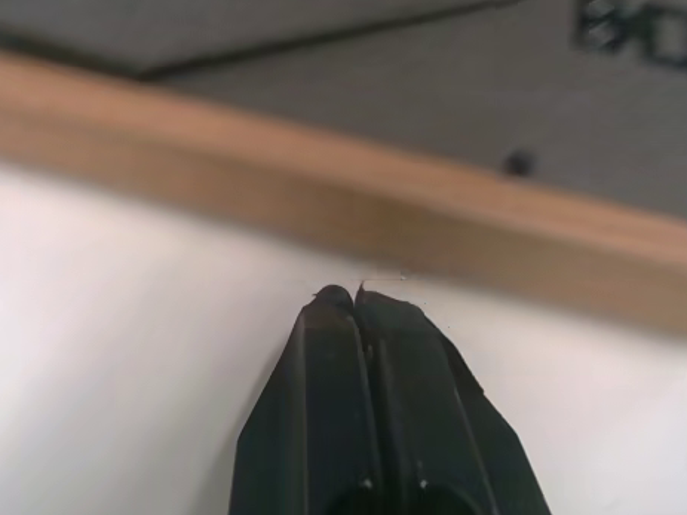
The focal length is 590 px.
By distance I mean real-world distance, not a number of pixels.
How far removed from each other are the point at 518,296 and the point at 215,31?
0.075 meters

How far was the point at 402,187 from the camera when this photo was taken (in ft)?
0.320

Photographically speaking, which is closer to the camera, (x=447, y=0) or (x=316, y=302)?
(x=316, y=302)

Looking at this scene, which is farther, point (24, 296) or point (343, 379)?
point (24, 296)

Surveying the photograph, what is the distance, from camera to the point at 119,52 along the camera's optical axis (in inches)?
4.04

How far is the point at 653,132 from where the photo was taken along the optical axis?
0.365 feet

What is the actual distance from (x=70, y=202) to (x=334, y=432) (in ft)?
0.270

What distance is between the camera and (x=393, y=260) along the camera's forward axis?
4.28 inches

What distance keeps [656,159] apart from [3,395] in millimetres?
122

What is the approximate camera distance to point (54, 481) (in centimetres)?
9.1

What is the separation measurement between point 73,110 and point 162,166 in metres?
0.018

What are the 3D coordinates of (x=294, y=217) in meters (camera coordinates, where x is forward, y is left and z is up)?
(0.107, 0.009, 0.007)

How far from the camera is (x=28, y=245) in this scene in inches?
4.31

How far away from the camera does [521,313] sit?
4.35 inches

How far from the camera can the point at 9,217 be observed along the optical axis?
112mm

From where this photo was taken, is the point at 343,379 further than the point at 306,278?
No

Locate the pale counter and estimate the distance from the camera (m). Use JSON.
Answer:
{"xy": [55, 391], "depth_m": 0.098}

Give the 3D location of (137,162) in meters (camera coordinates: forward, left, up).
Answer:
(0.106, 0.038, 0.018)
